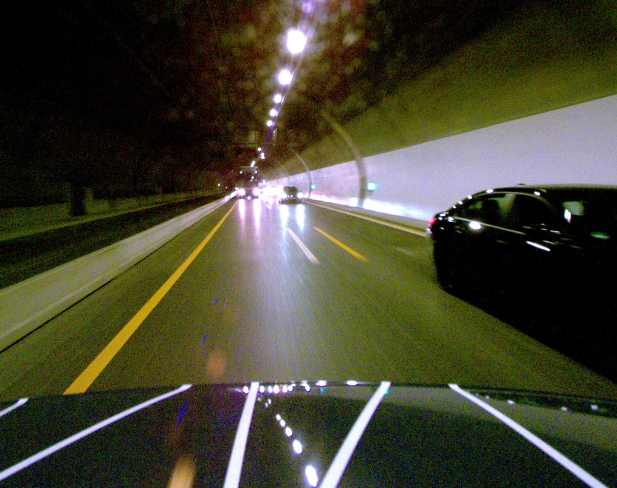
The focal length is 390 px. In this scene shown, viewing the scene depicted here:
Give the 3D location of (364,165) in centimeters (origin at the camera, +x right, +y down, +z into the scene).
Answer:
(317, -471, 2323)

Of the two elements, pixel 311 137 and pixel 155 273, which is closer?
pixel 155 273

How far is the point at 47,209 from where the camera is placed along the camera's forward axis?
1688 cm

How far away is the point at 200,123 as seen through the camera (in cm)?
3437

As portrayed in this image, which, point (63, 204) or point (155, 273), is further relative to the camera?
point (63, 204)

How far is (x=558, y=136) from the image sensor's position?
9.15m

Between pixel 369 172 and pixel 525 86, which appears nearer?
pixel 525 86

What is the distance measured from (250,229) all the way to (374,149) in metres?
9.42

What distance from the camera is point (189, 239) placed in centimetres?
1197

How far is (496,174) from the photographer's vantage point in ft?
37.8

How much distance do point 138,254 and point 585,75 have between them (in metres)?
9.38

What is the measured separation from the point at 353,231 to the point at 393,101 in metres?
5.52

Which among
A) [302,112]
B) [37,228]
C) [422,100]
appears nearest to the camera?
[422,100]

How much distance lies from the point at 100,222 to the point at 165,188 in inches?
1032

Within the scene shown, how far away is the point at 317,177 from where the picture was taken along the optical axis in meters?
40.0

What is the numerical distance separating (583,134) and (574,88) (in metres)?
0.97

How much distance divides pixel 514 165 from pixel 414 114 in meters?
4.78

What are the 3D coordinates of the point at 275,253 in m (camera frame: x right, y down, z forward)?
(-0.84, 0.21, 9.42)

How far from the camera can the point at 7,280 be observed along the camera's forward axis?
6804 mm

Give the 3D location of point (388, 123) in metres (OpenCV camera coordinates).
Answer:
(3.40, -5.25, 16.92)

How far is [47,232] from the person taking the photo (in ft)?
46.8

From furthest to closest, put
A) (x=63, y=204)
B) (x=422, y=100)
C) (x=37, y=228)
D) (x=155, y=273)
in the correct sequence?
(x=63, y=204)
(x=37, y=228)
(x=422, y=100)
(x=155, y=273)

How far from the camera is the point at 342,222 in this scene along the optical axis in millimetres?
16693
